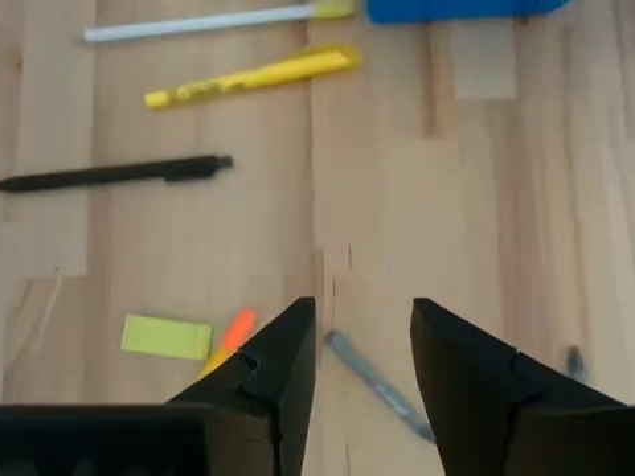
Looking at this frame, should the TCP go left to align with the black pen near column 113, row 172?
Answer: yep
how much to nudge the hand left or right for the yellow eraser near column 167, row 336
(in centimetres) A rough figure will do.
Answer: 10 left
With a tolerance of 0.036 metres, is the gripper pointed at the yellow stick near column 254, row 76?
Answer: nope
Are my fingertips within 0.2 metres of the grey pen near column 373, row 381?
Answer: yep
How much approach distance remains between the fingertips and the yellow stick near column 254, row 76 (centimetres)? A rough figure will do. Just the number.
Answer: 19
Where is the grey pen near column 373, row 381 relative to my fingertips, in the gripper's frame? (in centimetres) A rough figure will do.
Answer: 2 right, then 11 down, then 11 forward
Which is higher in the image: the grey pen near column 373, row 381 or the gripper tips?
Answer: the gripper tips
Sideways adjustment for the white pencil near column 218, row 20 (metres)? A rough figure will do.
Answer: 0.08 left
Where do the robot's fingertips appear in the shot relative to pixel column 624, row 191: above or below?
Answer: below
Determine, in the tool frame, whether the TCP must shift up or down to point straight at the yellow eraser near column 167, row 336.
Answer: down
